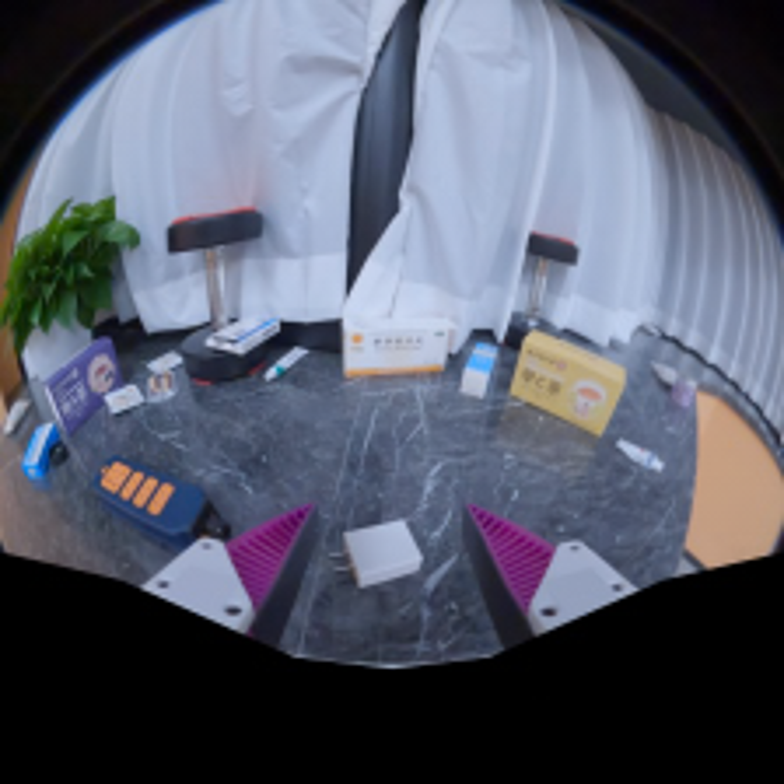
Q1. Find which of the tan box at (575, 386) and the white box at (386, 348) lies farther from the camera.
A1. white box

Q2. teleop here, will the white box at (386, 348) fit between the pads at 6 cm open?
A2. No

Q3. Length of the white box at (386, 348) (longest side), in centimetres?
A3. 16.8

